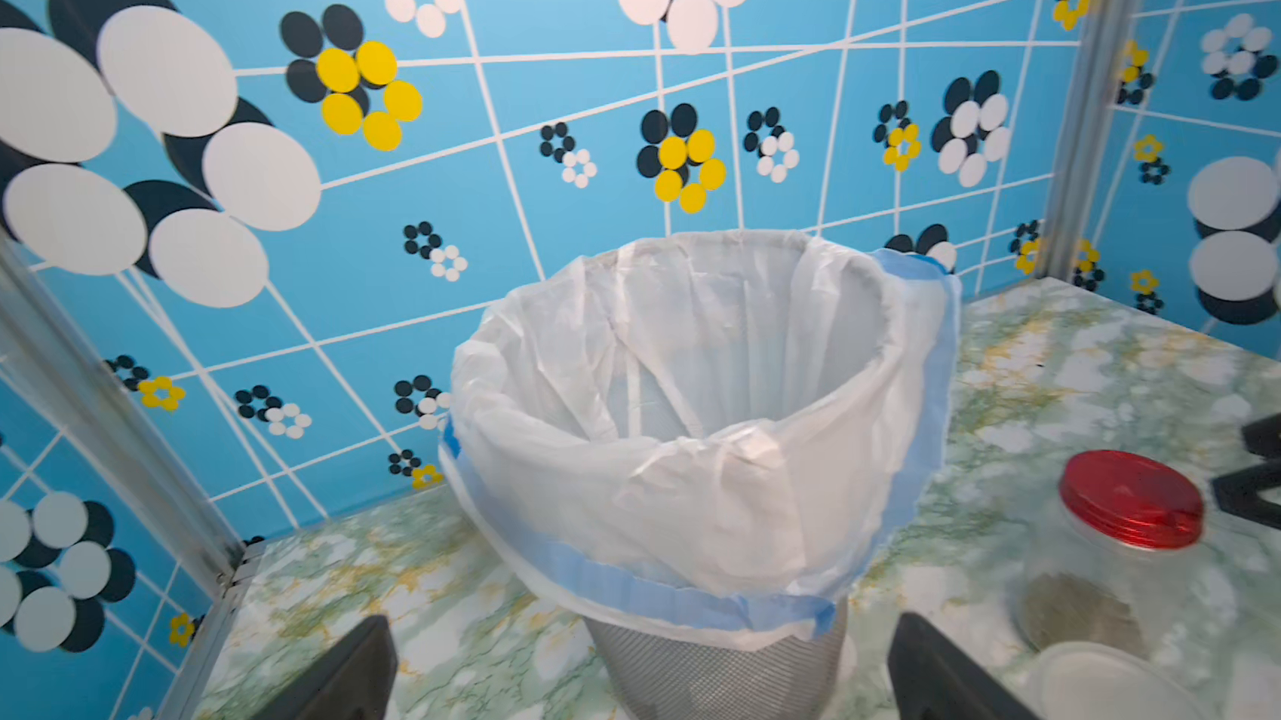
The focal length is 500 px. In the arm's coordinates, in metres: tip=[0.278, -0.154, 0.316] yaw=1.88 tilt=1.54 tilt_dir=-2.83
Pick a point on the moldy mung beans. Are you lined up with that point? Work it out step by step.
Moldy mung beans: pixel (1077, 611)
Going straight down, the gripper lands: below the image
Error right in the image ≈ 0.250 m
Error up in the image ≈ 0.150 m
Image right, in the arm's axes = (cos(yaw), sin(yaw)) = (cos(1.88), sin(1.88)) = (-0.304, 0.953)
Image up, in the arm's axes = (-sin(yaw), cos(yaw)) = (-0.953, -0.304)
Move = error right × image right + error up × image up = 0.250 × (-0.304, 0.953) + 0.150 × (-0.953, -0.304) = (-0.219, 0.193) m
New position = tip + move = (0.278, -0.154) + (-0.219, 0.193) = (0.059, 0.039) m
Length of the move = √((-0.219)² + 0.193²) = 0.292 m
Lined up (within 0.02 m)? 0.292 ≥ 0.02, so no
